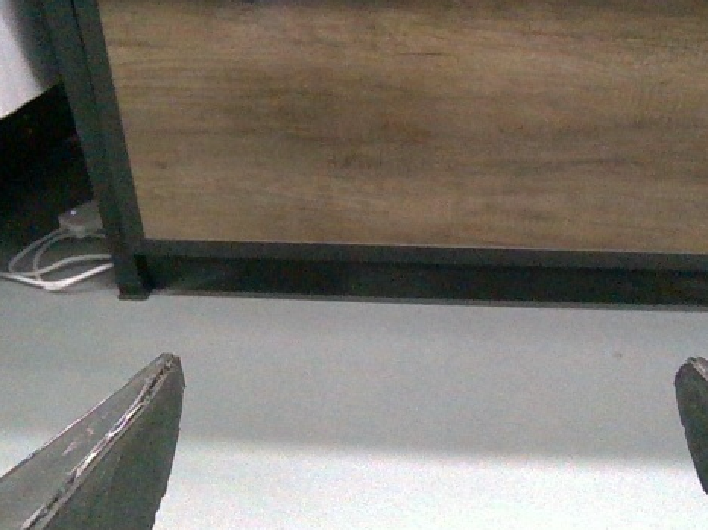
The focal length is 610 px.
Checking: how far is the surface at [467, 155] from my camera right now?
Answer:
814 millimetres or so.
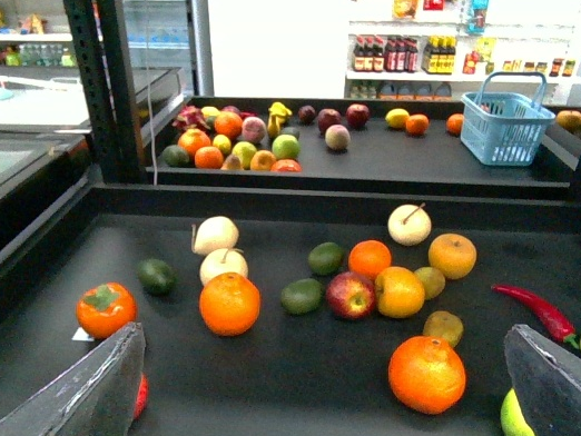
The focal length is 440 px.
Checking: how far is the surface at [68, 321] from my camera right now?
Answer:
741 millimetres or so.
